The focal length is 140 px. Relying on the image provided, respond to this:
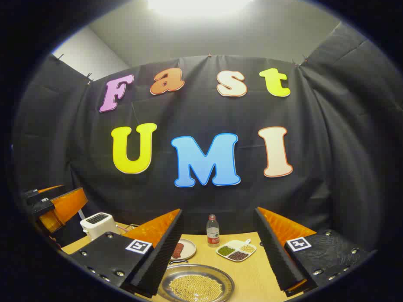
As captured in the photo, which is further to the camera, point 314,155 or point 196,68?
point 196,68

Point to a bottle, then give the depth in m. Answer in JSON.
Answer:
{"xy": [212, 230], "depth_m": 0.539}

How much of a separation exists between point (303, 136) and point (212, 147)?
1.752 ft

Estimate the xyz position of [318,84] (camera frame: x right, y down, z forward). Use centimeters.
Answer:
(80.9, -56.0, 60.3)

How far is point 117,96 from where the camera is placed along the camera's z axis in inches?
30.52

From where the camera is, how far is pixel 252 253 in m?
0.42

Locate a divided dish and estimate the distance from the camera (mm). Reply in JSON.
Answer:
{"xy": [237, 250], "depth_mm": 467}

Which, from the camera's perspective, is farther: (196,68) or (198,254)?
(196,68)

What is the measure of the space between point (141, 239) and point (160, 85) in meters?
0.91

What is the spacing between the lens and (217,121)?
0.71 metres

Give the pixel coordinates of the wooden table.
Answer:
[254,276]

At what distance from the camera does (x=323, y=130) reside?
0.60 m

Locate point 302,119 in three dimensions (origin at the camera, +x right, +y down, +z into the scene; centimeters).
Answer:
(59.8, -22.5, 65.1)

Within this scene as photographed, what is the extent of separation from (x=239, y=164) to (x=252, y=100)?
0.42 m

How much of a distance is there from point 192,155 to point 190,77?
53.8 centimetres

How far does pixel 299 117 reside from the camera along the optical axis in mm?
656

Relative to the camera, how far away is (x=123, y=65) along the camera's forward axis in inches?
47.08

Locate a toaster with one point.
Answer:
(97,224)

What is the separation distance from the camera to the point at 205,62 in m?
0.77

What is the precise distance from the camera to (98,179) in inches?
27.32

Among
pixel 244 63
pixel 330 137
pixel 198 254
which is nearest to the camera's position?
pixel 198 254
